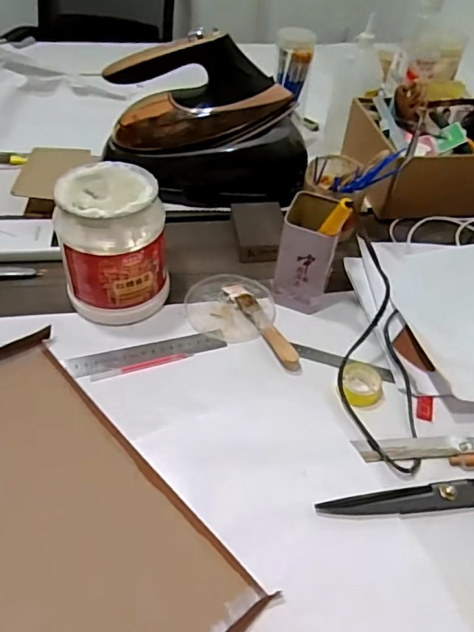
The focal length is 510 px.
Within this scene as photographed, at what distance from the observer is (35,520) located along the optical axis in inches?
15.32

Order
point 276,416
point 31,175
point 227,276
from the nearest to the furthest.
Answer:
point 276,416
point 227,276
point 31,175

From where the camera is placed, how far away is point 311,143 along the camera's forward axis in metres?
0.90

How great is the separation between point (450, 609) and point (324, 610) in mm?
97

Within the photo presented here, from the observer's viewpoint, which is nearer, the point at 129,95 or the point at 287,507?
the point at 287,507

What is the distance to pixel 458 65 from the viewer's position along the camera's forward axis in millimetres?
862

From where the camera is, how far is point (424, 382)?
529mm

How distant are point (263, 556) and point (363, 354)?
246 mm

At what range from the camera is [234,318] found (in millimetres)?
584

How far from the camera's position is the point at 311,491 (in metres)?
0.44

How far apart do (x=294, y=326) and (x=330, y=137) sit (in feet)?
1.39

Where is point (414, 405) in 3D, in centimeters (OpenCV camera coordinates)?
(18.0, 9.1, 51.5)

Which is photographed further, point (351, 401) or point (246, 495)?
point (351, 401)

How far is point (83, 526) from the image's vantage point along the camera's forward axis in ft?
1.30

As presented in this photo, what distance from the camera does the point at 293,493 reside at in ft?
1.45

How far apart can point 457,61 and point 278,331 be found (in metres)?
0.63

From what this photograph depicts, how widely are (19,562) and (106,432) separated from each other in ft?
0.43

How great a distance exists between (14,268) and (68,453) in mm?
283

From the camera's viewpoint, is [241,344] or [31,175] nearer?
[241,344]

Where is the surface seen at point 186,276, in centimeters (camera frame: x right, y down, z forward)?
(-6.4, -5.0, 63.6)

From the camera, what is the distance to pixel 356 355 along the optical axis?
556mm

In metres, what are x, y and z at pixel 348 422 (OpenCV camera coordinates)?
(0.109, 0.104, 0.494)

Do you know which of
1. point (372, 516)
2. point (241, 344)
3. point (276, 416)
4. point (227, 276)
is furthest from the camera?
point (227, 276)
